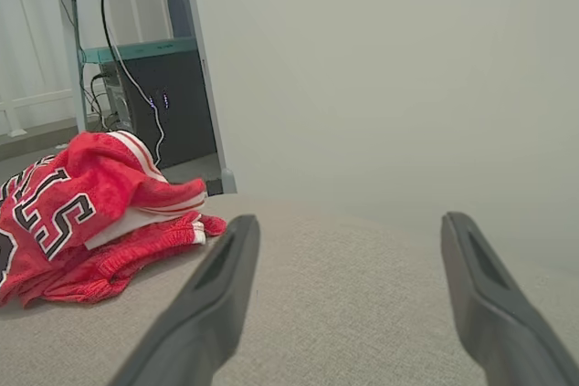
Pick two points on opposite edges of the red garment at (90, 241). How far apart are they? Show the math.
Real size: about 13.1 cm
Edge pixels: (43, 159), (120, 291)
Apparent size = sqrt((120 - 43)^2 + (291 - 159)^2) = 153 px
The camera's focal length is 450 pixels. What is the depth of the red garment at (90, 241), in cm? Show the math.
Distance from the camera = focal length * real size / apparent size = 450 * 13.1 / 153 = 38.5 cm
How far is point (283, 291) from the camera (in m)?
0.375
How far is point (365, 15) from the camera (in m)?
0.739
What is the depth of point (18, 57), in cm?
236.7
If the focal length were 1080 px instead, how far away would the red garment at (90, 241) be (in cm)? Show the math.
Distance from the camera = focal length * real size / apparent size = 1080 * 13.1 / 153 = 92.5 cm
